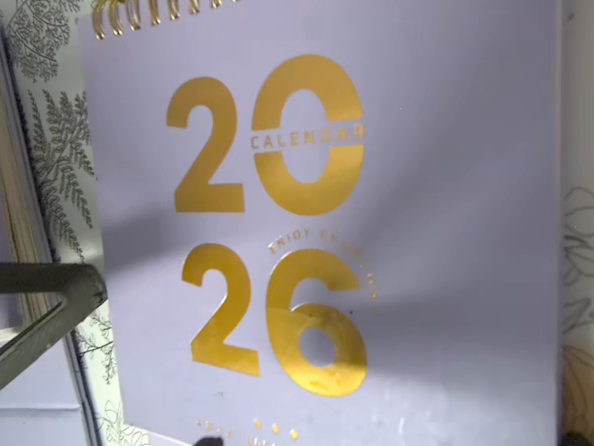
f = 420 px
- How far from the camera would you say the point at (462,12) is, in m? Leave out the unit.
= 0.086
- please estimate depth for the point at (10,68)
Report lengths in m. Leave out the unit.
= 0.226
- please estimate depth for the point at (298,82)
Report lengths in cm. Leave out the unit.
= 11.5
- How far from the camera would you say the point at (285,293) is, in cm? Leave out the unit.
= 12.8
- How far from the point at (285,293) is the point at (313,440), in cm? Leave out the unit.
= 4.2
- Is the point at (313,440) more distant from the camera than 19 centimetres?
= No
